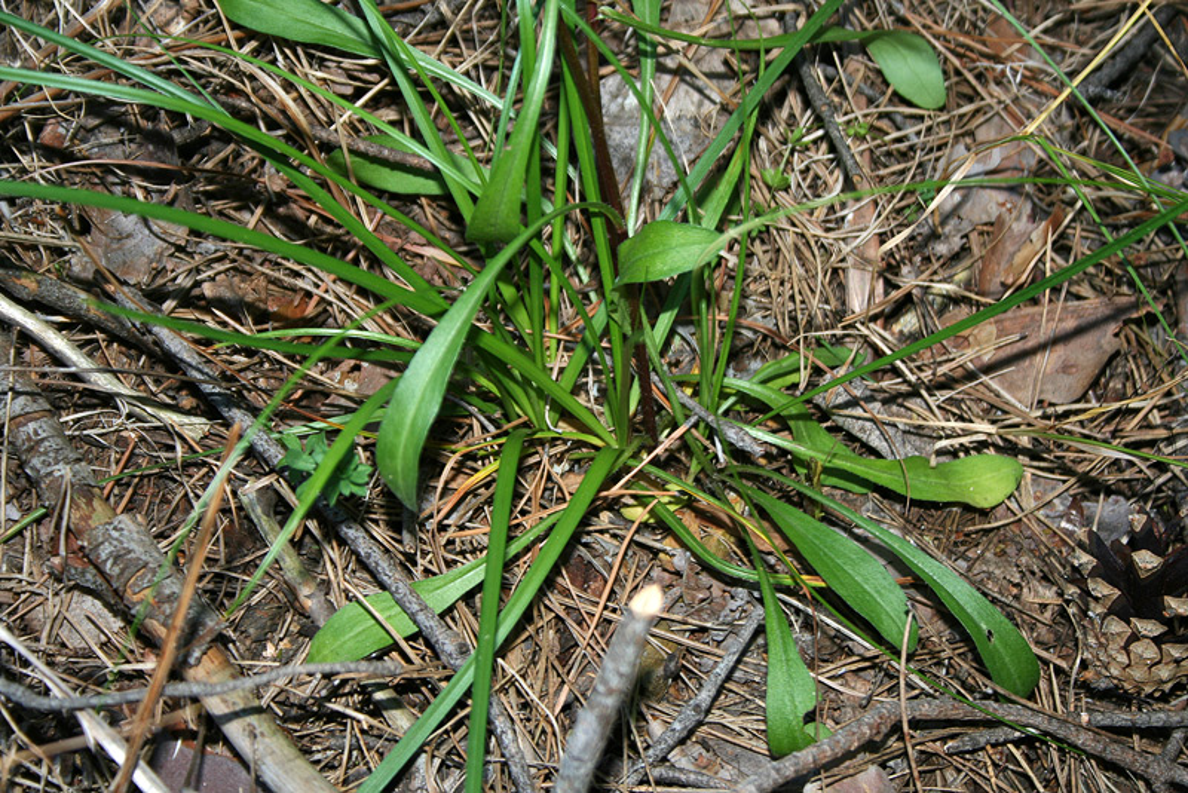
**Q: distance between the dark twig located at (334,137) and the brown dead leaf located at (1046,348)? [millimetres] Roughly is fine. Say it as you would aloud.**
two hundred fifty-two millimetres

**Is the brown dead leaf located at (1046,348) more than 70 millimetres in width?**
no

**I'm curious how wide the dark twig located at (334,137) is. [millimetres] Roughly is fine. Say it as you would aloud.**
five millimetres

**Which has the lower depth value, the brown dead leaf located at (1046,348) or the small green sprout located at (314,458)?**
the small green sprout

